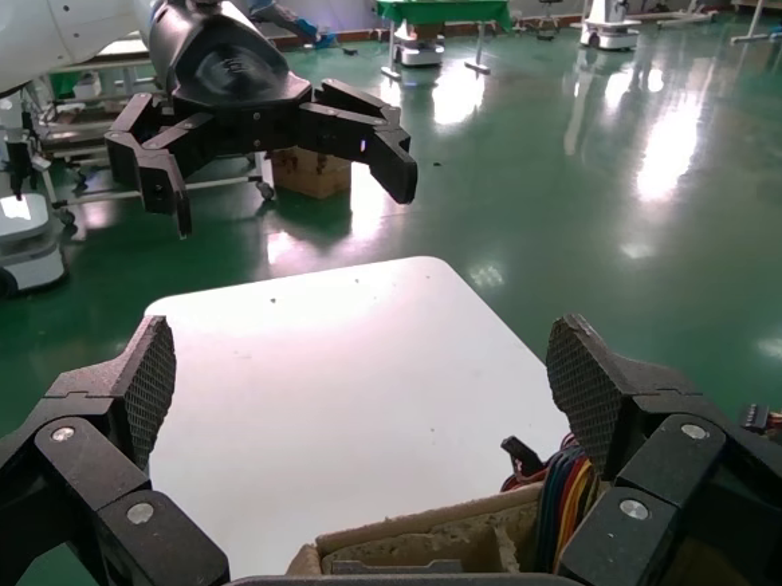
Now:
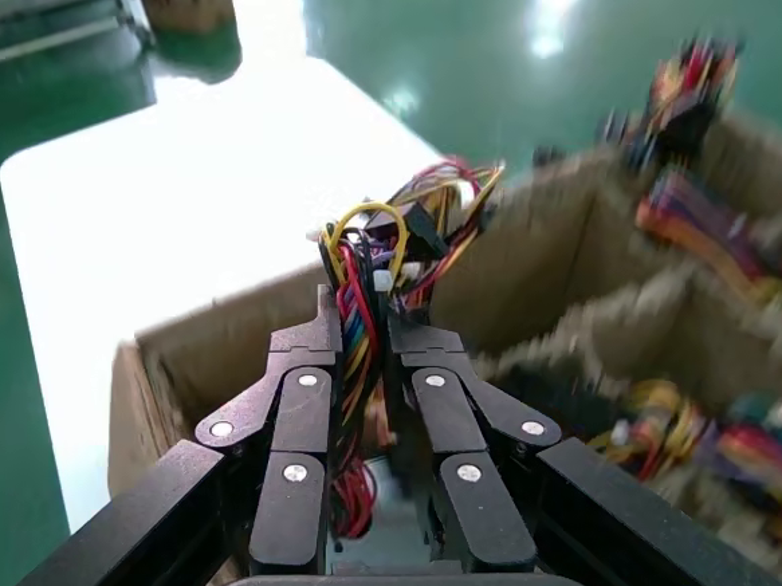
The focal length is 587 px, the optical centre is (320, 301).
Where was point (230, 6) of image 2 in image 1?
[347, 179]
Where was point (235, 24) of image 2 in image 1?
[349, 194]
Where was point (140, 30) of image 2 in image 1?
[265, 187]
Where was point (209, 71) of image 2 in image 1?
[322, 233]
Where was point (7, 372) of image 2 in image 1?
hidden
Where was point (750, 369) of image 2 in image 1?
out of view
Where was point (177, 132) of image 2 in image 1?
[307, 303]
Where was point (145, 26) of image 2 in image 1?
[270, 184]
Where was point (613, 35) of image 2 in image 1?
[713, 259]
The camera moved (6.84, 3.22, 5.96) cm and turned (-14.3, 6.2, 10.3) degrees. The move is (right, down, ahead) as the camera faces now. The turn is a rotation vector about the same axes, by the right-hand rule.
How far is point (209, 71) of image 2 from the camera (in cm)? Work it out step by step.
In image 1: (322, 233)
Lens distortion: small
With the camera's turn undone = (322, 233) rotated by (14.3, -6.2, -10.3) degrees = (229, 83)
Parallax in x = 229 − 209 = 20 px
Pixels from centre = 229 − 320 = -91 px
Depth = (focal length × move right − pixels from centre × move ahead) ÷ parallax = (587 × 6.84 − (-91) × 5.96) ÷ 20 = (4015.08 − (-542.36)) ÷ 20 = 4557.44 ÷ 20 = 227.9 cm
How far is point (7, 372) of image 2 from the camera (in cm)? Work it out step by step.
In image 1: hidden, so can't triangulate
Estimated depth ≈ 146.3 cm
